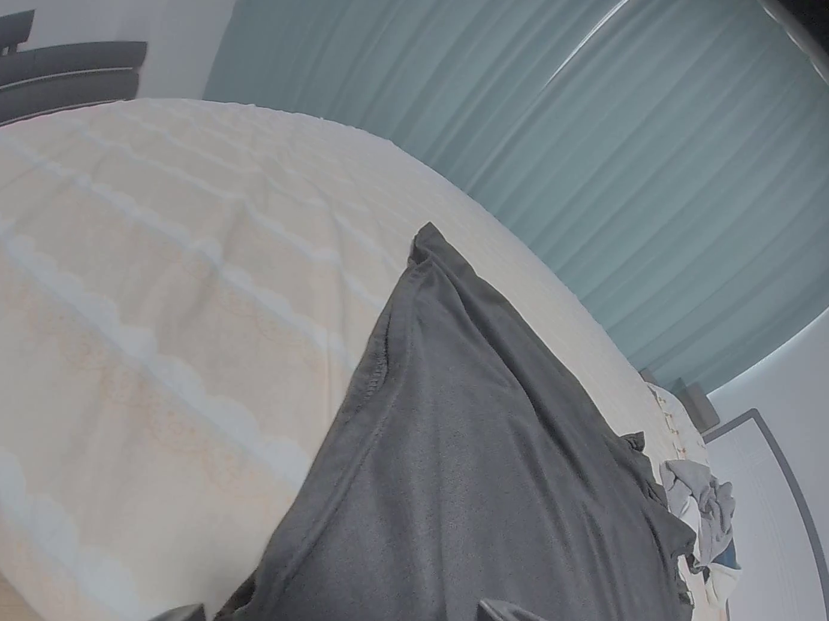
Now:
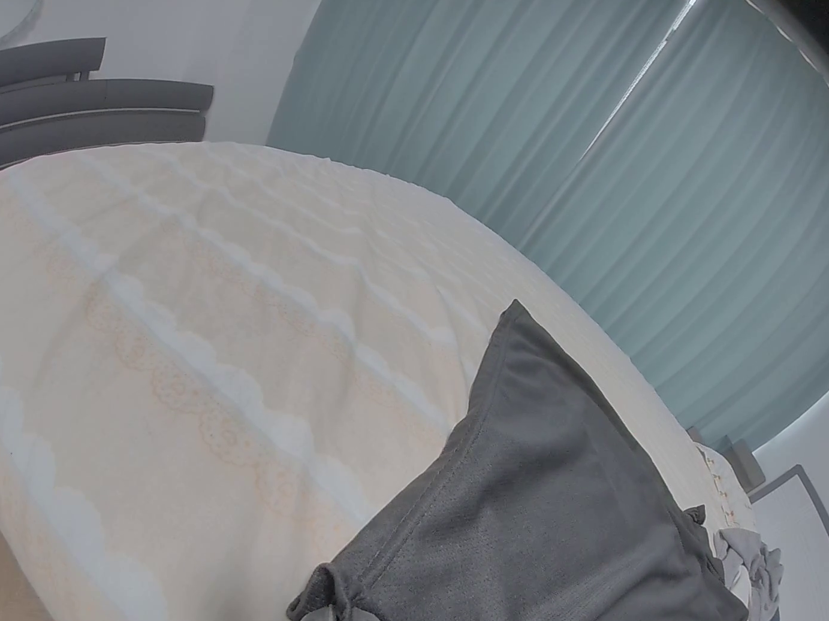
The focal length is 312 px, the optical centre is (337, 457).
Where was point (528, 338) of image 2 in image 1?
[439, 260]
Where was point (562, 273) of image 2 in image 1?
[511, 216]
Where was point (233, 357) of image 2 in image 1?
[99, 286]
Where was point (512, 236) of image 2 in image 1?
[460, 179]
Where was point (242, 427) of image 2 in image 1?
[96, 339]
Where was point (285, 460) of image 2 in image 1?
[130, 362]
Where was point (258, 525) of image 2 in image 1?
[99, 413]
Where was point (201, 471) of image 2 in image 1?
[58, 376]
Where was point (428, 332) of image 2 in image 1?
[310, 252]
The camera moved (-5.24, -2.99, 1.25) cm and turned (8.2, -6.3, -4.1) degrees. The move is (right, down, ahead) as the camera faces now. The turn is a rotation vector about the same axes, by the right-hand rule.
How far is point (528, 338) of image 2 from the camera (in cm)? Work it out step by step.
In image 1: (439, 260)
Lens distortion: too large to triangulate
Estimated depth ≈ 27.3 cm
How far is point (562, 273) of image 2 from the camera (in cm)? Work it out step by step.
In image 1: (511, 216)
Lens distortion: too large to triangulate
Estimated depth ≈ 109.6 cm
